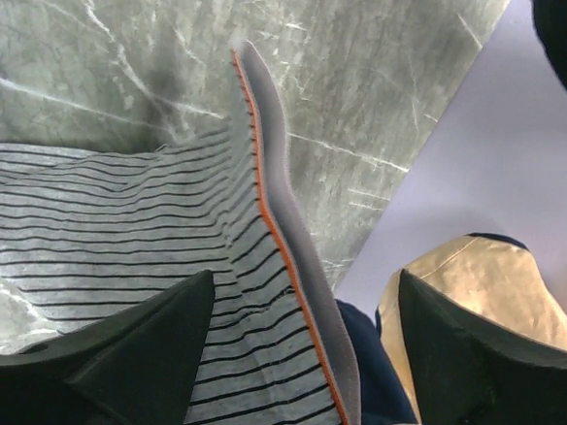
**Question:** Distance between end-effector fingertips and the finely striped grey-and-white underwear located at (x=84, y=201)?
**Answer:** 5 inches

